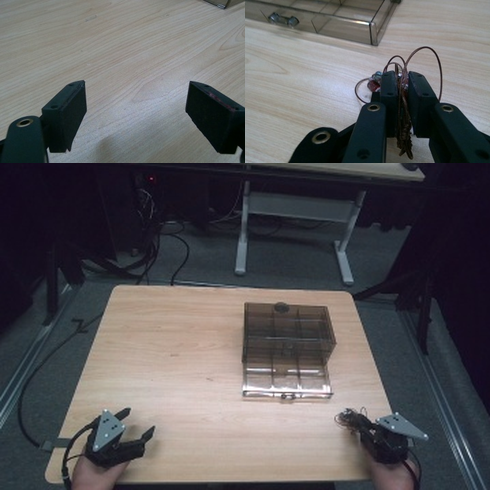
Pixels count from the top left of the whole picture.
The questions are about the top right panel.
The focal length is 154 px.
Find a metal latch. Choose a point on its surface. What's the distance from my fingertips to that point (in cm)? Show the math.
Where the fingertips would meet: at (401, 87), depth: about 11.2 cm
Metal latch: at (283, 19), depth: about 17.8 cm
Forward = object depth - fingertip depth = 17.8 - 11.2 = 6.6 cm
Right of the fingertips: about -13.3 cm
Down from the fingertips: about -7.6 cm
Straight-line distance = sqrt(forward^2 + right^2 + down^2) = sqrt(6.6^2 + (-13.3)^2 + (-7.6)^2) = 16.7 cm
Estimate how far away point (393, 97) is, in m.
0.077
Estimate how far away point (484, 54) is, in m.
0.172
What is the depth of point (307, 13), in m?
0.165
